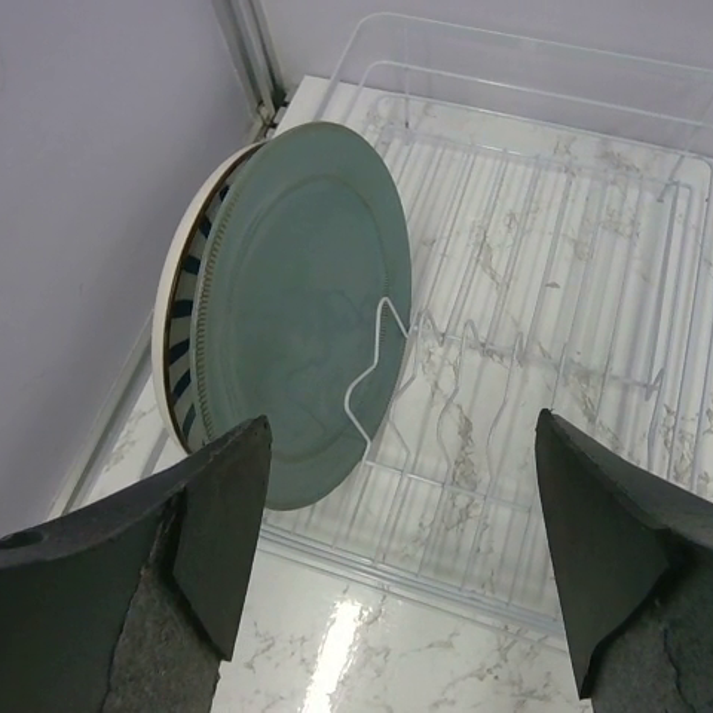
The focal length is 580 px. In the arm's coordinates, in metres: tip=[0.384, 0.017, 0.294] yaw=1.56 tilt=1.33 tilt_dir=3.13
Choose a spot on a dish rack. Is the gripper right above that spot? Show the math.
Dish rack: pixel (580, 184)
Where the gripper would land: (419, 562)
Offset right in the image ~ 0.149 m
Offset up in the image ~ 0.318 m
Image right, in the arm's axes = (cos(yaw), sin(yaw)) = (cos(1.56), sin(1.56)) = (0.011, 1.000)
Image up, in the arm's axes = (-sin(yaw), cos(yaw)) = (-1.000, 0.011)
Move = offset right * image right + offset up * image up = 0.149 * (0.011, 1.000) + 0.318 * (-1.000, 0.011) = (-0.316, 0.152) m
New position = tip + move = (0.384, 0.017) + (-0.316, 0.152) = (0.068, 0.169) m
Distance to move = sqrt((-0.316)**2 + 0.152**2) = 0.351 m
Lined up (within 0.02 m)? 0.351 >= 0.02, so no
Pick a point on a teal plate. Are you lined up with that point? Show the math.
Teal plate: pixel (308, 244)
Where the gripper would land: (419, 562)
Offset right in the image ~ -0.058 m
Offset up in the image ~ 0.153 m
Image right, in the arm's axes = (cos(yaw), sin(yaw)) = (cos(1.56), sin(1.56)) = (0.011, 1.000)
Image up, in the arm's axes = (-sin(yaw), cos(yaw)) = (-1.000, 0.011)
Move = offset right * image right + offset up * image up = -0.058 * (0.011, 1.000) + 0.153 * (-1.000, 0.011) = (-0.154, -0.056) m
New position = tip + move = (0.384, 0.017) + (-0.154, -0.056) = (0.230, -0.039) m
Distance to move = sqrt((-0.154)**2 + (-0.056)**2) = 0.164 m
Lined up (within 0.02 m)? 0.164 >= 0.02, so no
